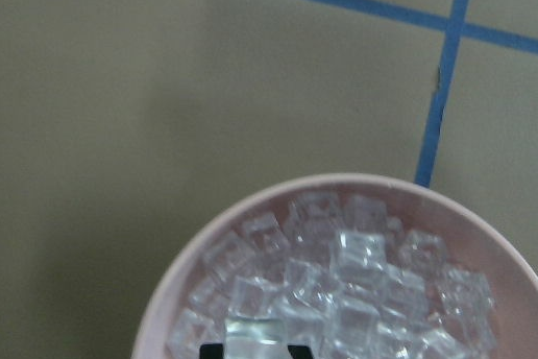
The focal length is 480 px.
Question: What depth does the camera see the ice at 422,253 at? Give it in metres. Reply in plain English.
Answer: Its depth is about 0.263 m.

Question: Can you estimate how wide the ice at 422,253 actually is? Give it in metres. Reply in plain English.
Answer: Looks like 0.023 m.

